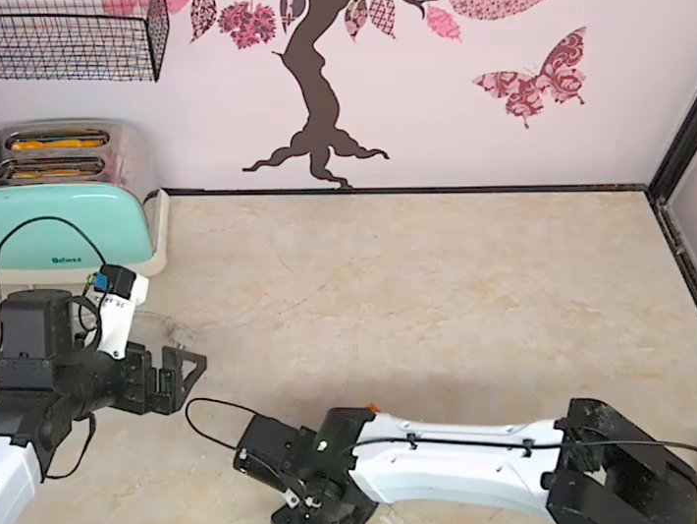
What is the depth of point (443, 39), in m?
1.066
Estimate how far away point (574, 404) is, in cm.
51.9
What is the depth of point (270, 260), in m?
1.151
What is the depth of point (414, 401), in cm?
99.6
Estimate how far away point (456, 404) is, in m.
0.981
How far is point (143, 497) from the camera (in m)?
0.903
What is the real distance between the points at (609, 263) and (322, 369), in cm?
50.3
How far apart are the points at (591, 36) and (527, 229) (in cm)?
31.4
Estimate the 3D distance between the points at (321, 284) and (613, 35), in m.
0.573
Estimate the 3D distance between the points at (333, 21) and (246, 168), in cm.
30.9
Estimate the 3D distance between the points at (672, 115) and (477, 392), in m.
0.599
